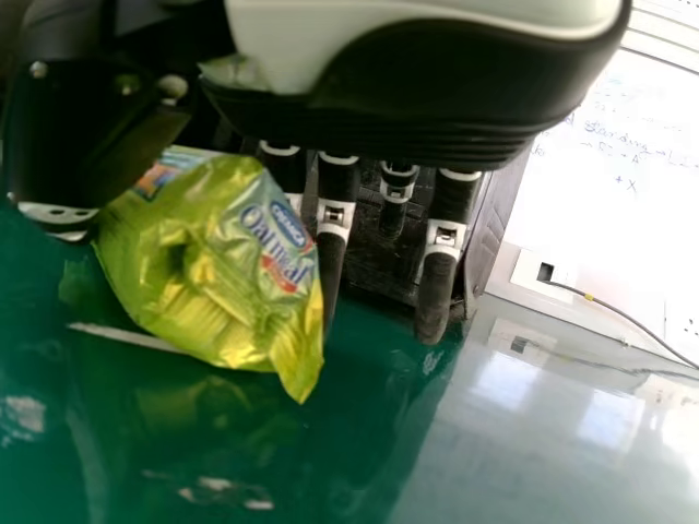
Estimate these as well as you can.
**Please report the distance between the lens and the spot at pixel 623,297.
[1] 0.397 m
[2] 0.651 m
[3] 1.069 m
[4] 1.754 m**
[2]

**how far away is the spot at pixel 623,121 from the camera in this shot
[1] 1.154 m
[2] 0.690 m
[3] 0.412 m
[4] 1.930 m**
[2]

**How far is the spot at pixel 644,114 away from the spot at pixel 623,121?
[1] 0.101 m
[2] 0.025 m
[3] 0.204 m
[4] 0.050 m**
[4]

**Between the spot at pixel 639,131 and the spot at pixel 615,335, how far is it?
[1] 0.219 m
[2] 0.121 m
[3] 0.395 m**
[3]

